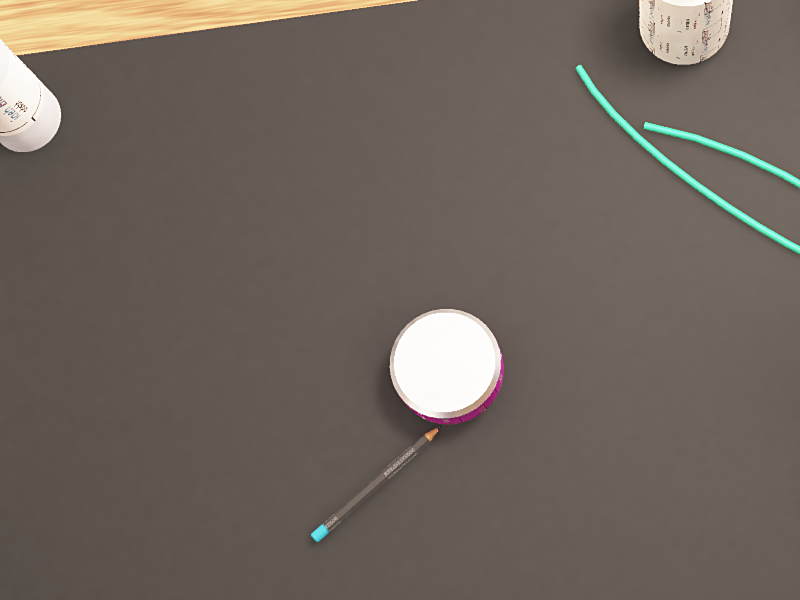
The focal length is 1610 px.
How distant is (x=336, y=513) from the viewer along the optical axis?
1227 millimetres

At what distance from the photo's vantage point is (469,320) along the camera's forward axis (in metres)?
1.220

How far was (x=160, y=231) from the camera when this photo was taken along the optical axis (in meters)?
1.313

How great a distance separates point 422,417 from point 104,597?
11.17 inches

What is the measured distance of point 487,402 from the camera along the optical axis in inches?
47.96

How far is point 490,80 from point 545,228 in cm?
13.4

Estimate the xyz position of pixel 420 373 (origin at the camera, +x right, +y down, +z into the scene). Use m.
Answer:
(0.016, 0.056, 1.216)

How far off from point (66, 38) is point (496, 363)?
1.383 m

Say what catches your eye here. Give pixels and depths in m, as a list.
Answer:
- pencil (373, 485): 1.227 m

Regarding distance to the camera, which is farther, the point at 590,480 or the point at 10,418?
the point at 10,418

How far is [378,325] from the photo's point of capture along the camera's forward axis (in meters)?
1.266

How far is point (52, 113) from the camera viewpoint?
133.3 cm

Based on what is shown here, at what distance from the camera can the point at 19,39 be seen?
2.403m

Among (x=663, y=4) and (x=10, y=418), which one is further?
(x=10, y=418)

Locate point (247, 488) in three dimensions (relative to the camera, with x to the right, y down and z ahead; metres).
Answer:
(-0.119, 0.147, 1.249)

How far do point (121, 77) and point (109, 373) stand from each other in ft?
0.835

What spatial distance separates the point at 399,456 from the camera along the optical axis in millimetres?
1232
